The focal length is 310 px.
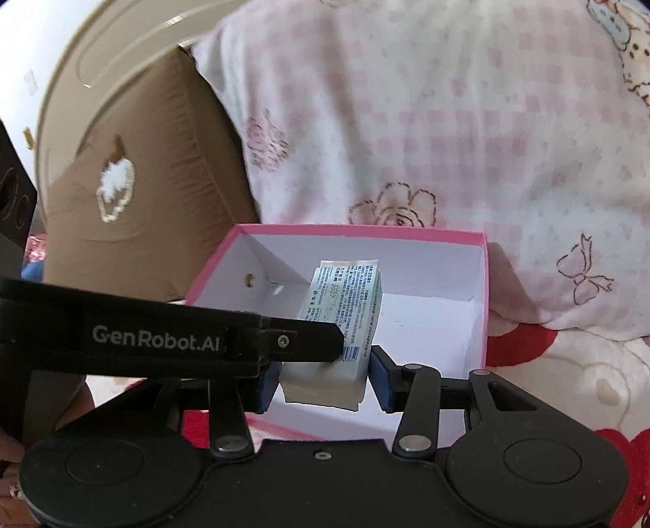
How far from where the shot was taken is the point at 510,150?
234 millimetres

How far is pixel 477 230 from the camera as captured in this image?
28.7 cm

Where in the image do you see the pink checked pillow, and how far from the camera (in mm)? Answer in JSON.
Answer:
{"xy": [450, 119], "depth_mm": 252}

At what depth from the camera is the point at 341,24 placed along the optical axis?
0.237 metres

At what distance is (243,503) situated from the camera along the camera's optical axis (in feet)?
0.131

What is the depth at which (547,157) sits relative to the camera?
0.714 feet

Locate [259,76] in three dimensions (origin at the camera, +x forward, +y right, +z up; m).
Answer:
(0.280, -0.068, 0.198)

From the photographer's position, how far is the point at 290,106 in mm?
294

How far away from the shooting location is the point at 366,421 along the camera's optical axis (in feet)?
0.887

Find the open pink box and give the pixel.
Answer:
[485, 303]

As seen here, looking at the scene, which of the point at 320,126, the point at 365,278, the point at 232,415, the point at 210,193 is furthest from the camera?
the point at 210,193

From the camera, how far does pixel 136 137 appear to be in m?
0.357

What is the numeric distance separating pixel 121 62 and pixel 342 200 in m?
0.462

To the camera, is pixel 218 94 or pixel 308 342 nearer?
pixel 308 342

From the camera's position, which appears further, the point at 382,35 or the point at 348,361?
the point at 382,35

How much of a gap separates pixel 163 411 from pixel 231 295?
0.307 meters

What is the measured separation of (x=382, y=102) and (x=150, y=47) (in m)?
0.380

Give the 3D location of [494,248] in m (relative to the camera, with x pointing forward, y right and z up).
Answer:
(0.277, 0.167, 0.018)

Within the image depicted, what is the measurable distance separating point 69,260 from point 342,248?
548 millimetres
